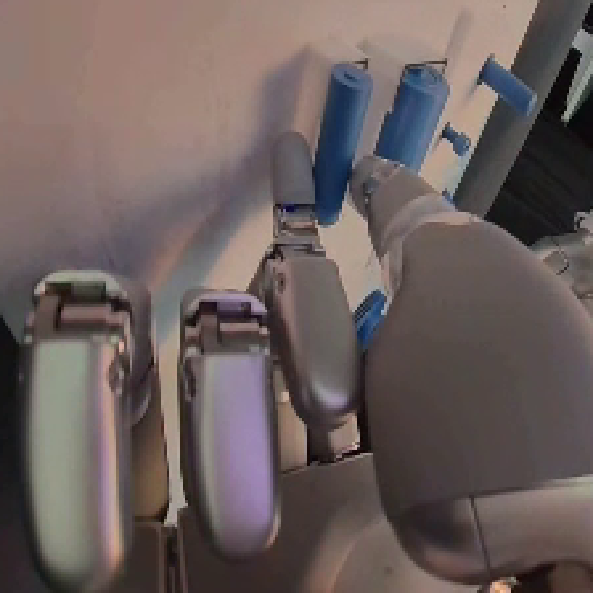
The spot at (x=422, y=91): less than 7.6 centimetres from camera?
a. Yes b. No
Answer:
b
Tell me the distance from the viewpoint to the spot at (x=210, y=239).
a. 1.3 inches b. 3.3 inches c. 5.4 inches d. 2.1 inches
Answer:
c
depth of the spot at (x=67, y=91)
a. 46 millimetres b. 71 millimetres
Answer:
b
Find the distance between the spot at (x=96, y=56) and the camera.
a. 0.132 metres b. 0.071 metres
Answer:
b
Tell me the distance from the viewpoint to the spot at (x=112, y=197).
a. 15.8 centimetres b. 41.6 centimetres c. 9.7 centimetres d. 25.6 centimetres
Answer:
c
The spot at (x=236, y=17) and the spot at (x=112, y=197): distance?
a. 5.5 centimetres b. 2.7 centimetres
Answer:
a
